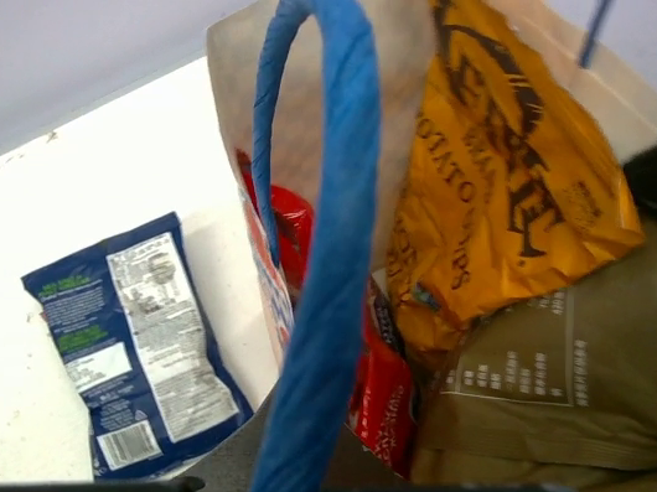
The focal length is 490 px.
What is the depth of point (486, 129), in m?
0.225
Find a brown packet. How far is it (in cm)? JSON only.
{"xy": [591, 374], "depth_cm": 19.6}
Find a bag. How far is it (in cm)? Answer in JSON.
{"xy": [515, 205], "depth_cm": 21.7}
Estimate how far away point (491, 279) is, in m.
0.221
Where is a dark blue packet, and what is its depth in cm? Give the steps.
Location: (132, 335)
Opposite edges: (72, 380), (210, 327)
Size in pixels = sqrt((210 - 72)**2 + (380 - 327)**2) = 148 px
Physical size ~ 10.9 cm
Depth = focal length * physical size / size in pixels = 490 * 10.9 / 148 = 36.1 cm
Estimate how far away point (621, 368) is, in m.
0.191
